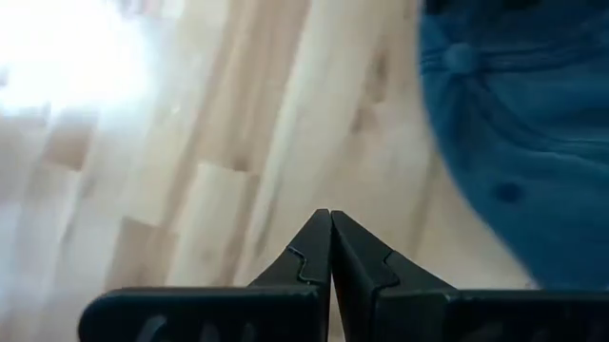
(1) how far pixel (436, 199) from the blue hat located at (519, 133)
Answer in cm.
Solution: 5.1
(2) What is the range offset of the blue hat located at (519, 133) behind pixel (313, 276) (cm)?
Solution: 9.0
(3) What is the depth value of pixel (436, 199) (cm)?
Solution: 16.2
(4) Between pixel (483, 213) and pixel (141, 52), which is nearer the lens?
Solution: pixel (483, 213)
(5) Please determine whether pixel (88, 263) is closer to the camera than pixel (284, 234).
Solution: no
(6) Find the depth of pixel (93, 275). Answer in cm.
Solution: 20.5
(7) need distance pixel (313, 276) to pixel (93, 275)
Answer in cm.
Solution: 20.9
